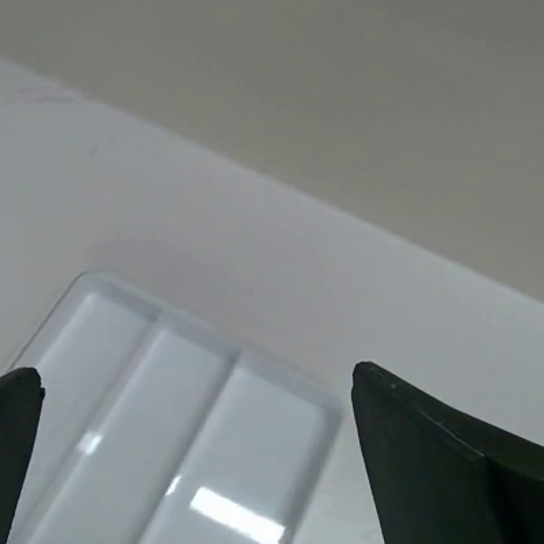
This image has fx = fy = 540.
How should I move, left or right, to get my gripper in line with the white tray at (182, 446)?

left

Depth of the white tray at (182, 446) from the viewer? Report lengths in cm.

46.1 cm

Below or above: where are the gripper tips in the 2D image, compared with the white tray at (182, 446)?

above

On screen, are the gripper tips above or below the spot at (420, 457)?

above

